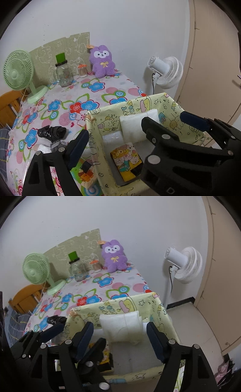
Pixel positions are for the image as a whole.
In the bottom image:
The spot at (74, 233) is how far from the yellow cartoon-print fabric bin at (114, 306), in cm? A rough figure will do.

Around 59 centimetres

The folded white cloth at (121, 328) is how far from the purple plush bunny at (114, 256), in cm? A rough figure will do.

Around 43 centimetres

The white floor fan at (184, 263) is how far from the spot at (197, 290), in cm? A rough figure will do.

Around 76 centimetres

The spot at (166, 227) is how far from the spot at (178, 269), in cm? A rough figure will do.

Around 34 centimetres

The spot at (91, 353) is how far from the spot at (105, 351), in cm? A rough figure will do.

Around 11 centimetres

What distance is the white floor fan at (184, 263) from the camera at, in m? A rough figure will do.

Around 0.48 metres

